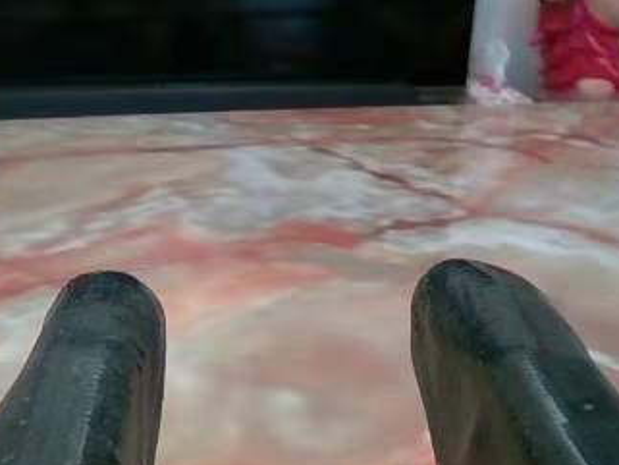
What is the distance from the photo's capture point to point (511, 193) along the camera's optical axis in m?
0.572

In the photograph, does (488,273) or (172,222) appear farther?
(172,222)

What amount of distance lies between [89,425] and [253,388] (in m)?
0.263

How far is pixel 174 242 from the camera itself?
47.1 centimetres

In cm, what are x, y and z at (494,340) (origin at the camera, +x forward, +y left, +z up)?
(8.4, -1.9, -1.1)

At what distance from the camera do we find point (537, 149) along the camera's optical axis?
69.1 centimetres

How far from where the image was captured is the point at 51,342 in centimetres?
8.0

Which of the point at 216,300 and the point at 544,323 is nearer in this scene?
the point at 544,323

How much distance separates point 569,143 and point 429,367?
0.659 m

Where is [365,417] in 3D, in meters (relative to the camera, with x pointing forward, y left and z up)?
(0.306, -0.022, -0.072)

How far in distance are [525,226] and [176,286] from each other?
9.00 inches

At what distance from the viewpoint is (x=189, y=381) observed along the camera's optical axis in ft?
1.070

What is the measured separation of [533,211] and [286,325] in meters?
0.234

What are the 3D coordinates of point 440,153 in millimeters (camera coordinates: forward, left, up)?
(671, -108, 65)

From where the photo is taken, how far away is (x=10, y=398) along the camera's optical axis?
70 millimetres

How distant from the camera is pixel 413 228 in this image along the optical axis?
1.641 ft

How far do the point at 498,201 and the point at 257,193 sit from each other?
6.57 inches

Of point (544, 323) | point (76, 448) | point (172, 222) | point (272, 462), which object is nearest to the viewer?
point (76, 448)

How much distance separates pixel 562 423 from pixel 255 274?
1.195ft

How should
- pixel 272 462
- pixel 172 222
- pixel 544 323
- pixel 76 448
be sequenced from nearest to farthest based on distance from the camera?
pixel 76 448, pixel 544 323, pixel 272 462, pixel 172 222

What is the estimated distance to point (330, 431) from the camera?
297 mm

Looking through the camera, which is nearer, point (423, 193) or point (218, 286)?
point (218, 286)

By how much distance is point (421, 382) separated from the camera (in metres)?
0.105
